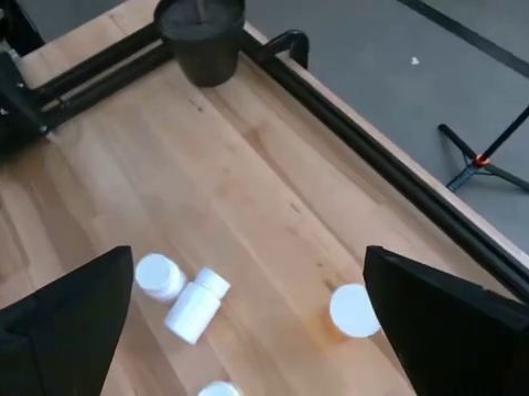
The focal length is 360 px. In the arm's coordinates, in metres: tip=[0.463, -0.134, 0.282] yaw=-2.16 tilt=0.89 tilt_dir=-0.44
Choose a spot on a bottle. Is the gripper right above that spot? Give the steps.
Bottle: at (197, 304)
Going straight down, the gripper lands at: (285, 355)
Error right in the picture ≈ -0.080 m
Error up in the picture ≈ 0.044 m
Picture right, in the arm's axes = (cos(yaw), sin(yaw)) = (cos(-2.16), sin(-2.16)) = (-0.556, -0.831)
Picture up, in the arm's axes = (-sin(yaw), cos(yaw)) = (0.831, -0.556)
Move = error right × picture right + error up × picture up = -0.080 × (-0.556, -0.831) + 0.044 × (0.831, -0.556) = (0.081, 0.042) m
New position = tip + move = (0.463, -0.134) + (0.081, 0.042) = (0.544, -0.092) m
Length of the move = √(0.081² + 0.042²) = 0.091 m
Lined up (within 0.02 m)? 0.091 ≥ 0.02, so no
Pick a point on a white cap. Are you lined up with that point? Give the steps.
White cap: at (354, 319)
Going straight down, the gripper lands at: (285, 355)
Error right in the picture ≈ 0.061 m
Error up in the picture ≈ 0.020 m
Picture right, in the arm's axes = (cos(yaw), sin(yaw)) = (cos(-2.16), sin(-2.16)) = (-0.556, -0.831)
Picture up, in the arm's axes = (-sin(yaw), cos(yaw)) = (0.831, -0.556)
Move = error right × picture right + error up × picture up = 0.061 × (-0.556, -0.831) + 0.020 × (0.831, -0.556) = (-0.017, -0.062) m
New position = tip + move = (0.463, -0.134) + (-0.017, -0.062) = (0.446, -0.196) m
Length of the move = √((-0.017)² + (-0.062)²) = 0.064 m
Lined up (within 0.02 m)? 0.064 ≥ 0.02, so no
